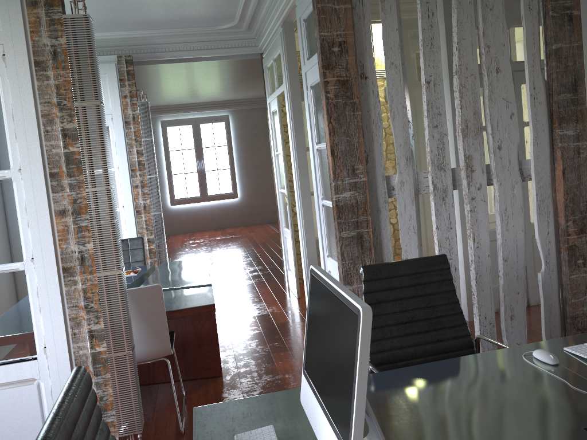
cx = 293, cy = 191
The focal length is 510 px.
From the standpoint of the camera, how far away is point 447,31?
4141mm

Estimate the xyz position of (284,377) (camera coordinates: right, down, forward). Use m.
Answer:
(-0.06, 1.31, 3.58)

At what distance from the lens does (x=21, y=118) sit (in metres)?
2.32

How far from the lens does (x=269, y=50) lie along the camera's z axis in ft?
17.7

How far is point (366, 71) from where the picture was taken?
2555 mm

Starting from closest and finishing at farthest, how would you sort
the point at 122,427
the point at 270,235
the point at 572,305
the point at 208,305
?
the point at 122,427, the point at 572,305, the point at 208,305, the point at 270,235

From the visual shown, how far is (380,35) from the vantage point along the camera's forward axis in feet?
20.3

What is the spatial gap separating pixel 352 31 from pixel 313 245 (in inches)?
106

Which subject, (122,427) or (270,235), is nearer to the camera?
(122,427)

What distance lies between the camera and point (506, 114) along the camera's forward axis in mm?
2720

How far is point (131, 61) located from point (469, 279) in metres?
3.98

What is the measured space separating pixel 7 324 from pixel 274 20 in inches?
134

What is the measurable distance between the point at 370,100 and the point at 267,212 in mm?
9892

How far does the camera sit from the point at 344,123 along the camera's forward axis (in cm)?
250

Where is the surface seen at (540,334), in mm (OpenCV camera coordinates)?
(1890, 1090, 3877)

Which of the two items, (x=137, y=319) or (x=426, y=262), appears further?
(x=137, y=319)

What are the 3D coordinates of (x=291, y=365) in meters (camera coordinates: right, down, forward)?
(-0.01, 1.29, 3.77)

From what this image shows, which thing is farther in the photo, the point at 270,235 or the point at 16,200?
the point at 270,235

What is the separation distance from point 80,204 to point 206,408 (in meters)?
1.18

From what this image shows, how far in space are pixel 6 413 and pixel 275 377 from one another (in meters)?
1.74

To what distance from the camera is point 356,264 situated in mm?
2552

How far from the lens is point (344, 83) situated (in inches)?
98.2

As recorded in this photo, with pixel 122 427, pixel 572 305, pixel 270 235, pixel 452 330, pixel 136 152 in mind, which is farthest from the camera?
pixel 270 235
